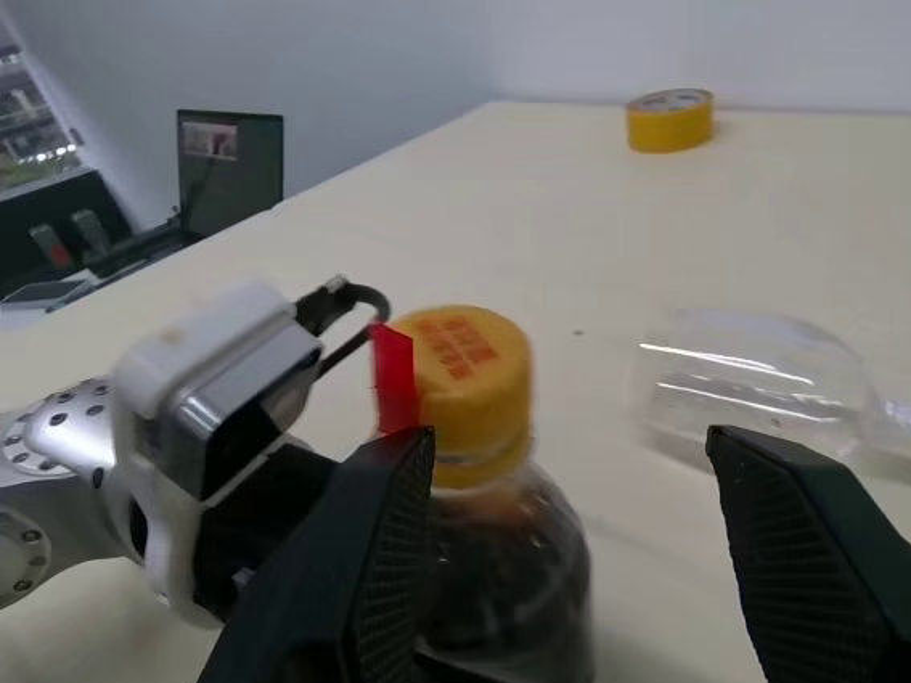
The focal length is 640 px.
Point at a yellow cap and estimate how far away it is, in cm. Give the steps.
Pixel: (473, 354)
Edges: (452, 305), (498, 474)
Size in the image = √((498 − 452)² + (474 − 305)²) = 175 px
Physical size ≈ 3.4 cm
Distance from the camera = focal length × physical size / size in the image = 640 × 3.4 / 175 = 12.4 cm
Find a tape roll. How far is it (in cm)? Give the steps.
Pixel: (669, 121)
Edges: (627, 120), (712, 120)
Size in the image = 712 − 627 = 85 px
Physical size ≈ 8.4 cm
Distance from the camera = focal length × physical size / size in the image = 640 × 8.4 / 85 = 63.2 cm
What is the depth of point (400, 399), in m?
0.109
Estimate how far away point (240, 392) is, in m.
0.150
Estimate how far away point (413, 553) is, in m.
0.090
